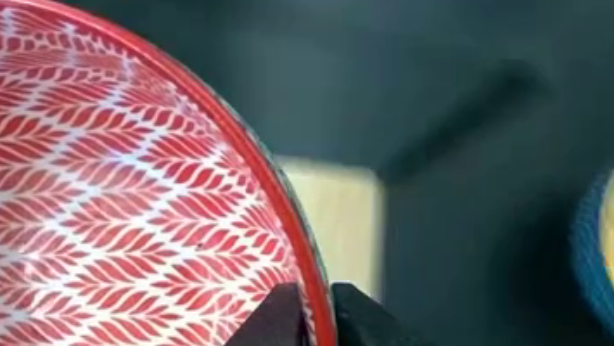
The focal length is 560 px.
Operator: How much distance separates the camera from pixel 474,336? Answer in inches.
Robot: around 12.7 in
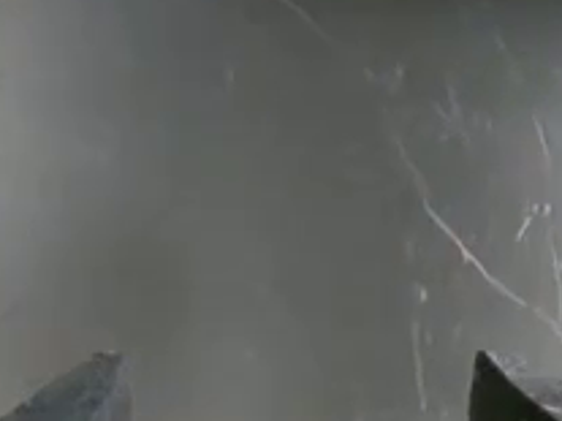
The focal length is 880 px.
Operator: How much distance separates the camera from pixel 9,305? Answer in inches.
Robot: around 11.0 in
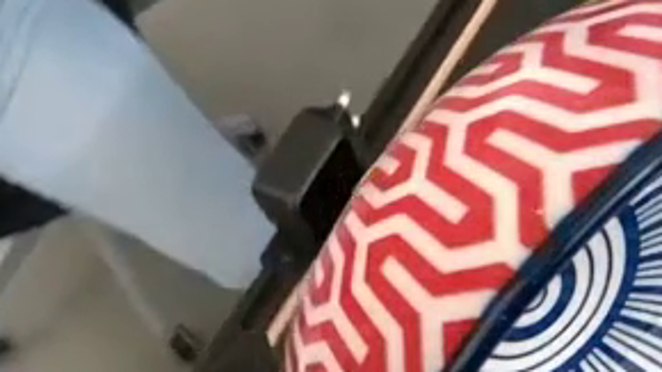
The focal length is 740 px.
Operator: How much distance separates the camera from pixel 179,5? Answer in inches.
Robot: around 59.5 in
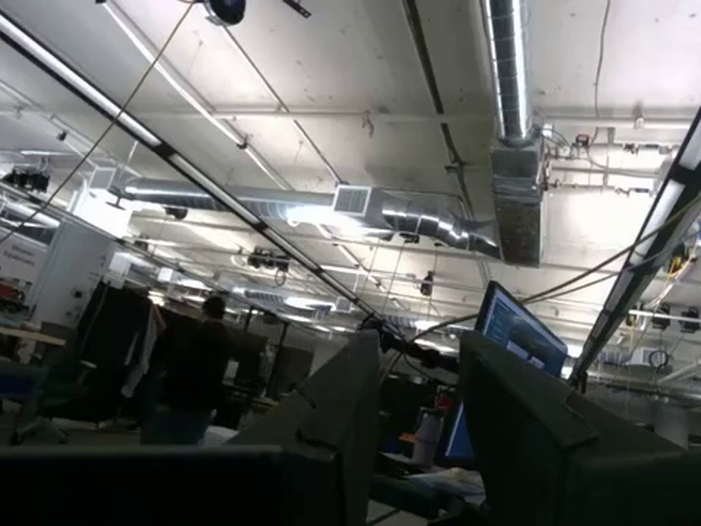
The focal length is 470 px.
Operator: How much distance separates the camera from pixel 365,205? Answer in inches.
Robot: around 158.2 in
